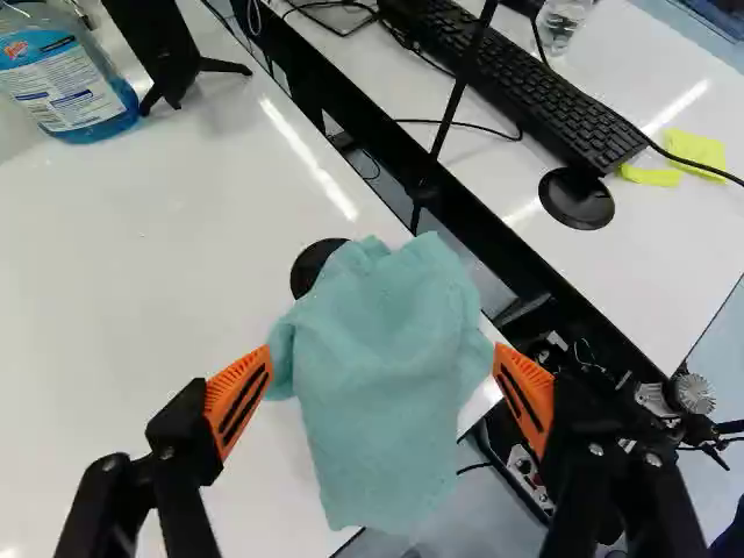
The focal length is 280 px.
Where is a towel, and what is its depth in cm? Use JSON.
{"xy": [384, 384], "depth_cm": 16.9}
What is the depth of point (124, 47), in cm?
40.1
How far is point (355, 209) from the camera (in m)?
0.31
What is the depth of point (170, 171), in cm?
32.2
